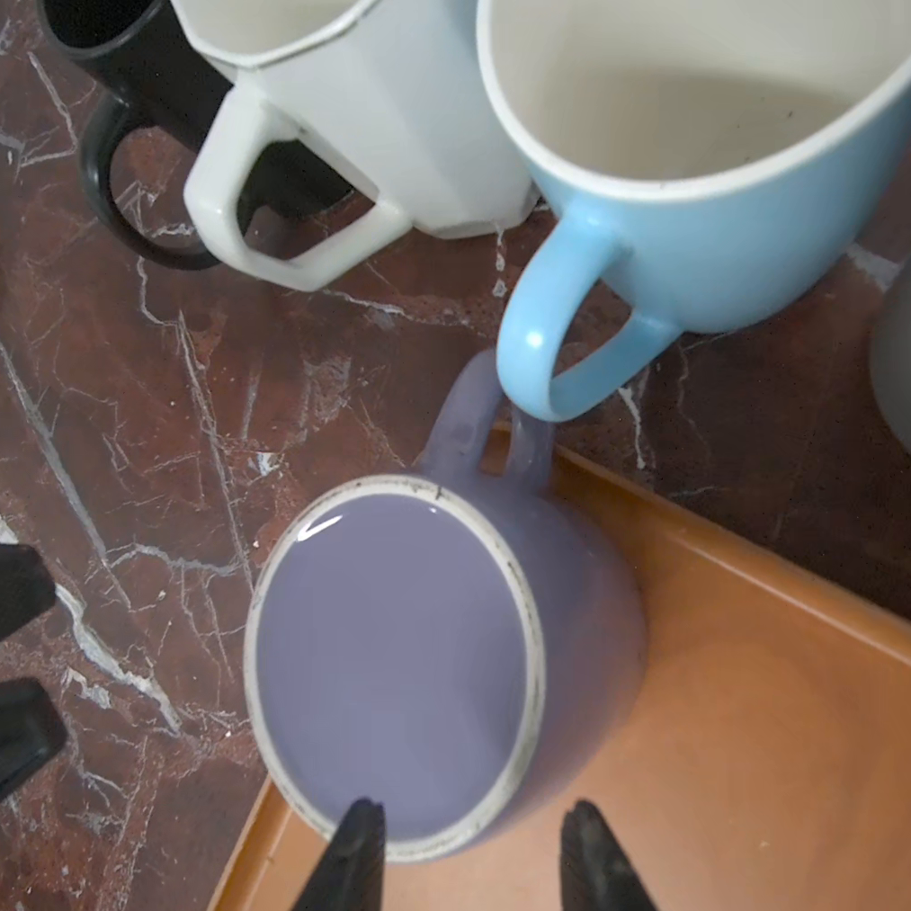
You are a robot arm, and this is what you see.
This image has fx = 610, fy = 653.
<question>Suppose the picture is reflected across a vertical line. Would the white mug located at (334, 36) then sit to the left or right of the black mug located at (141, 58)?</question>
<answer>left</answer>
<question>When a scanner sweeps this picture from top to bottom, does it reach the black mug located at (141, 58) earlier than the lilac mug located at (447, 639)?</question>
<answer>yes</answer>
<question>Which statement about distance from the camera is true: the black mug located at (141, 58) is nearer or the lilac mug located at (447, 639) is nearer?</question>
<answer>the lilac mug is nearer</answer>
<question>If the black mug located at (141, 58) rolls and bumps the white mug located at (334, 36), does the white mug located at (334, 36) get pushed right or left as the camera sees it?</question>
<answer>right</answer>
<question>To slide the orange tray located at (897, 838) toward the centre of the photo, which side of it should I push, left or right?</question>
<answer>right</answer>
